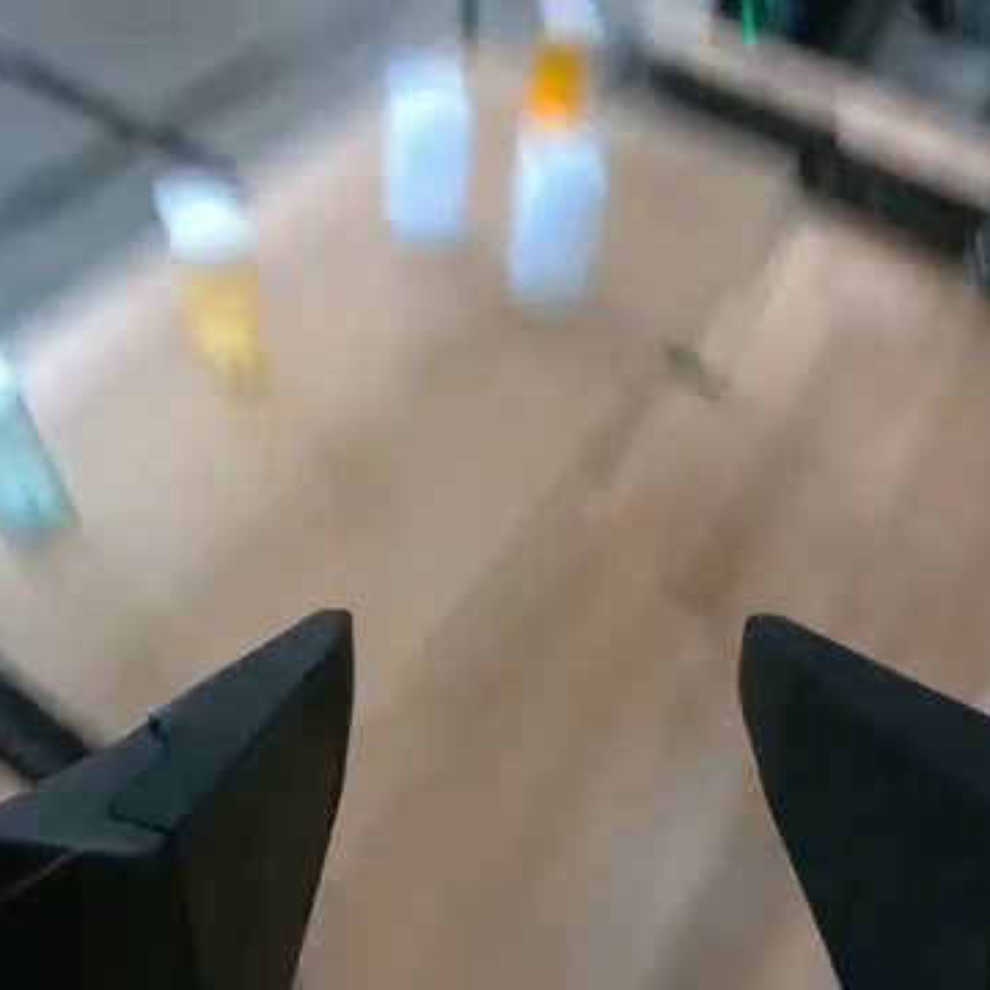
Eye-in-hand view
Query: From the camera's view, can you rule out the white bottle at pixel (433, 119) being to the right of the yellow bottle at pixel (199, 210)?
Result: no
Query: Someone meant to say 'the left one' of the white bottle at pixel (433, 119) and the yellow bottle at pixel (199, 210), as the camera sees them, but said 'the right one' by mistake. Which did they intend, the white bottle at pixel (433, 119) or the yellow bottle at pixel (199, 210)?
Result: the yellow bottle
